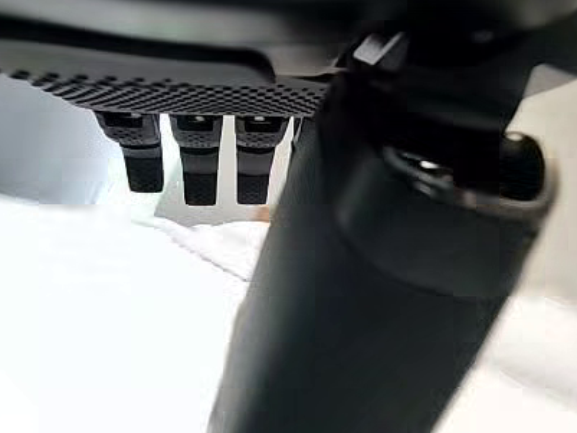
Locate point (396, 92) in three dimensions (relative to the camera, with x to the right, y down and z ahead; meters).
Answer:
(0.015, -0.017, 0.061)

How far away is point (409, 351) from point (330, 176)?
0.03 metres

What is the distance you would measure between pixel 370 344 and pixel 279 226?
0.02 m

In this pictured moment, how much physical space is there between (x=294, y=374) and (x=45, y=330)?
39.4 cm

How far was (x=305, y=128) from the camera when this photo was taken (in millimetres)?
70

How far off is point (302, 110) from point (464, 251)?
41mm

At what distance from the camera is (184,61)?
0.06 m

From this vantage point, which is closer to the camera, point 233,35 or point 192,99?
point 233,35

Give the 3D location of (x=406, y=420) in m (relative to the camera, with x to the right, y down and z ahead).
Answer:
(0.019, 0.033, 0.074)

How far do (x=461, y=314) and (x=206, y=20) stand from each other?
5.2 cm

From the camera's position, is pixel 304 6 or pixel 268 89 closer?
pixel 304 6

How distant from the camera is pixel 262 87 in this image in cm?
7.0

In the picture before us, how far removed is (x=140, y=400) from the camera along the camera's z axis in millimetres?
338

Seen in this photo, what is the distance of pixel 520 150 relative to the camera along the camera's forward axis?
0.07 metres

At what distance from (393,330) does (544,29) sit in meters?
0.04

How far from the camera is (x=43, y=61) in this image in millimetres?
57

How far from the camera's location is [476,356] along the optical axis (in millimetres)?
70

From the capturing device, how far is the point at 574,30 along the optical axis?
6.0 centimetres

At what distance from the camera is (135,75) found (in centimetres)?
6.5

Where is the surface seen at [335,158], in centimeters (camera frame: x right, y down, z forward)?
(0.6, -0.8, 6.1)
